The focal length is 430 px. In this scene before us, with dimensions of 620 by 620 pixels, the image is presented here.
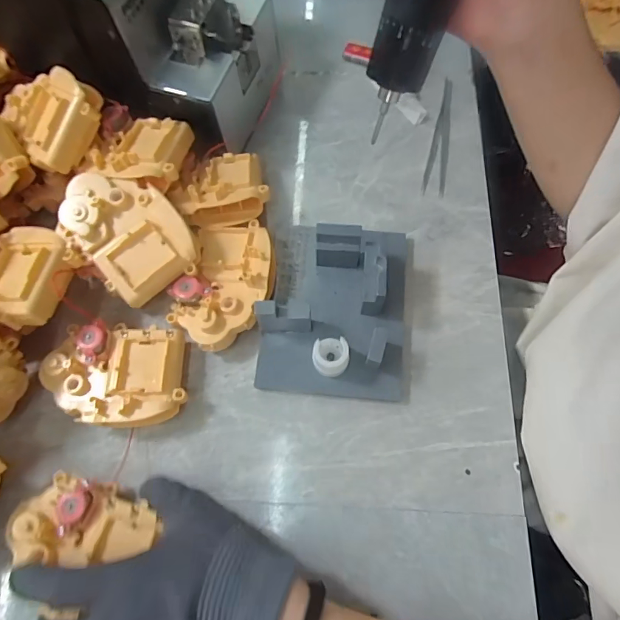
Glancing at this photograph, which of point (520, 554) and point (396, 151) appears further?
point (396, 151)

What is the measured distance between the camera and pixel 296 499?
0.297 metres

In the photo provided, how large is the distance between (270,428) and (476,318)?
0.180m

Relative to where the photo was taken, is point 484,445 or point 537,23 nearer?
point 537,23

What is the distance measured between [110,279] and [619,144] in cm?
34.3

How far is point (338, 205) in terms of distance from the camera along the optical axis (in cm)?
37.8

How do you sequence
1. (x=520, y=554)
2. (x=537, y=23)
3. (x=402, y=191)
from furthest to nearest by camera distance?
1. (x=402, y=191)
2. (x=520, y=554)
3. (x=537, y=23)

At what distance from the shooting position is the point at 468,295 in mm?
344

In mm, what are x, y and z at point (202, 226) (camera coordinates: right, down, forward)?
(-86, -67, 344)

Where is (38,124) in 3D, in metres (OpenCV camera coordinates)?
(-0.205, -0.140, 0.323)

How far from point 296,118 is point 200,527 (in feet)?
1.166

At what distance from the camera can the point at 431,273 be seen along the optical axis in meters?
0.352

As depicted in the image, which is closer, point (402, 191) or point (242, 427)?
point (242, 427)

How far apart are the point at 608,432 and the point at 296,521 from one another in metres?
0.201

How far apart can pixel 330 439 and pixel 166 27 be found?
332 millimetres

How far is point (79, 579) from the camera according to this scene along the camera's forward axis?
23.7 cm

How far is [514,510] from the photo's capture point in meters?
0.288

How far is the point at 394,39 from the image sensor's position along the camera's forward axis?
0.221m

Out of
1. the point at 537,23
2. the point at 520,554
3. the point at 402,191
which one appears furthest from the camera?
the point at 402,191

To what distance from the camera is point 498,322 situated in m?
0.332

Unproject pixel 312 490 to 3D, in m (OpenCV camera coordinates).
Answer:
(0.001, 0.126, 0.299)

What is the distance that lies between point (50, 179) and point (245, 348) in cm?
21.4

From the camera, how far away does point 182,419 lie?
0.320m
